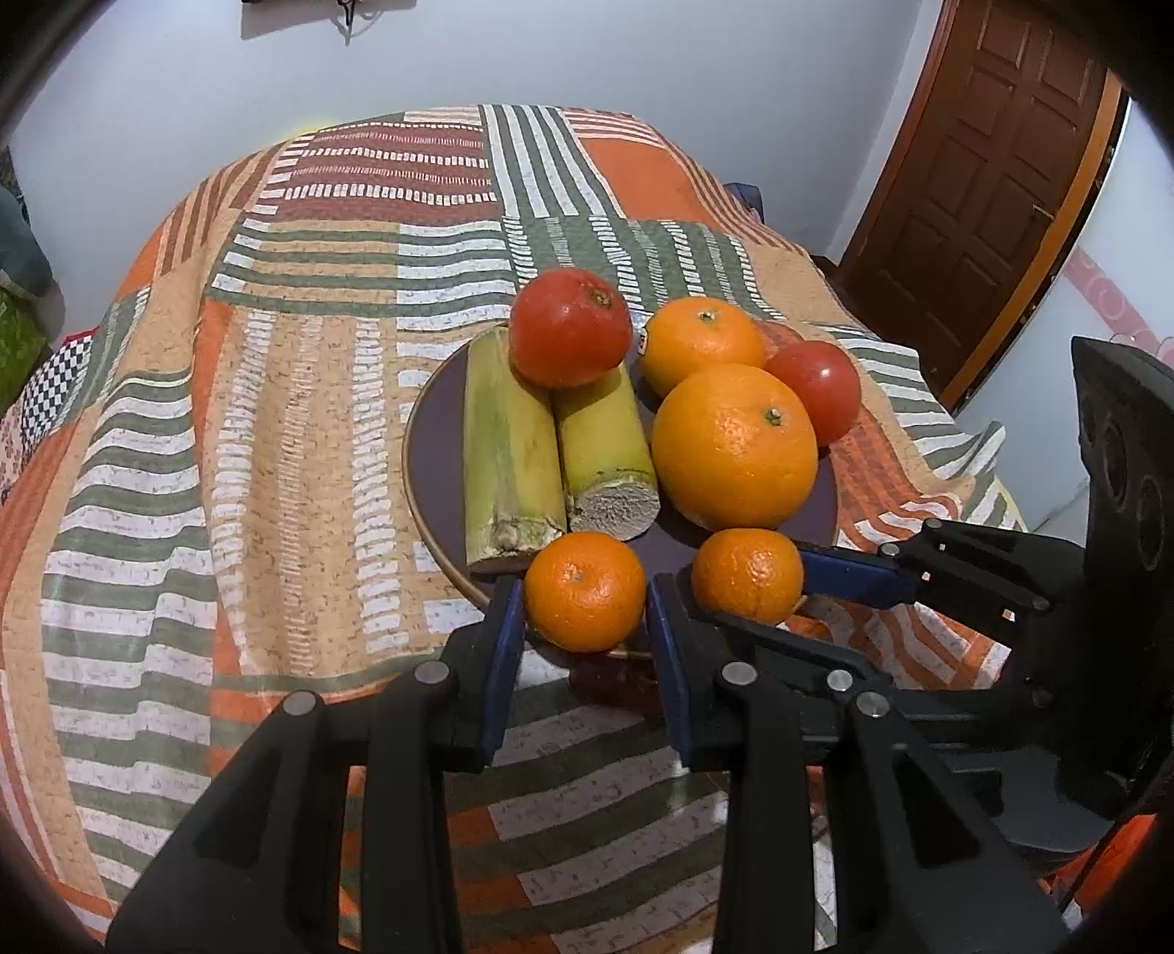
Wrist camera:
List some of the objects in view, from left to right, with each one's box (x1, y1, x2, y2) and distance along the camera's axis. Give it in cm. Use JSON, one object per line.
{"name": "dark round plate", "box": [402, 346, 836, 609], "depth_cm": 17.5}
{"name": "sugarcane piece", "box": [463, 327, 566, 573], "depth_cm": 13.4}
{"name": "red tomato", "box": [509, 268, 632, 388], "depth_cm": 14.6}
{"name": "sugarcane piece", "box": [552, 363, 660, 540], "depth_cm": 15.4}
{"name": "red tomato", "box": [766, 341, 861, 447], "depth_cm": 17.4}

